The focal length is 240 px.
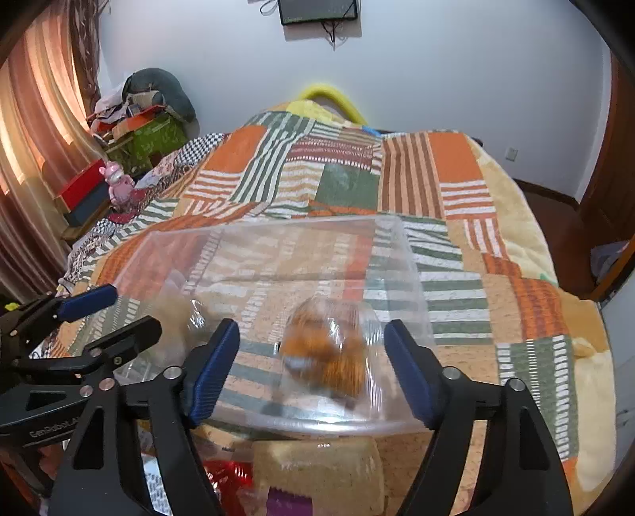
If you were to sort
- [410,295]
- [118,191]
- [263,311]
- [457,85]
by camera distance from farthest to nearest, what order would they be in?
[457,85]
[118,191]
[263,311]
[410,295]

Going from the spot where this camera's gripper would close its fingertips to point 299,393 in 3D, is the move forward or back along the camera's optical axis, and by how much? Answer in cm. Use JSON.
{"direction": "forward", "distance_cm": 3.7}

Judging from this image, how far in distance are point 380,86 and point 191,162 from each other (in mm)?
1069

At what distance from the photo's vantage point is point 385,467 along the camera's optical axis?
4.65 inches

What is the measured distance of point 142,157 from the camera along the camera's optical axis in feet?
3.742

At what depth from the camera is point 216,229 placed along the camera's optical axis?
213 millimetres

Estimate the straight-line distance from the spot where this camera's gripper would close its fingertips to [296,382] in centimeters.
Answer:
7.0

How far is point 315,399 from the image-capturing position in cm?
16.1

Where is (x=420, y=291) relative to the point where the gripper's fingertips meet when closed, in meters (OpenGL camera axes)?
(0.065, 0.020, -0.007)

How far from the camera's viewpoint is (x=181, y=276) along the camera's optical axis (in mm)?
268

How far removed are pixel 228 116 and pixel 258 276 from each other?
1.539 metres

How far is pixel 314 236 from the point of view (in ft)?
0.690

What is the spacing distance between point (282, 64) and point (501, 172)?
1.292 metres

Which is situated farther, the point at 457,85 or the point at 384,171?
the point at 457,85

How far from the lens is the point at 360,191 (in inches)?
16.79

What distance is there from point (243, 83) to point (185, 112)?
44.2 centimetres

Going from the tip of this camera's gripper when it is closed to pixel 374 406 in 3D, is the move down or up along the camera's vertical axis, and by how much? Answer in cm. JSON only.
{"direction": "down", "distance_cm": 6.6}

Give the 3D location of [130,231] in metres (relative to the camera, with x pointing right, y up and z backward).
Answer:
(-0.381, 0.068, -0.414)

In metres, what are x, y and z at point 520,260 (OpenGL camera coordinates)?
(0.327, 0.005, -0.279)

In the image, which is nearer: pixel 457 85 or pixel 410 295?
pixel 410 295

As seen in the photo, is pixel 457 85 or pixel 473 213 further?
pixel 457 85

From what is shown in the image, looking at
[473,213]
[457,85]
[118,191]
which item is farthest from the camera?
[457,85]

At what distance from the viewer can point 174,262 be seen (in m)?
0.256

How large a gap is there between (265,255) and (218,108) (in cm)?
157.8

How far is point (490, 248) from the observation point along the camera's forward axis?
313 millimetres

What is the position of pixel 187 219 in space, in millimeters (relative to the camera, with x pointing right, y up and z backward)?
(-193, 69, -346)

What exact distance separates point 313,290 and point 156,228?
28.3 centimetres
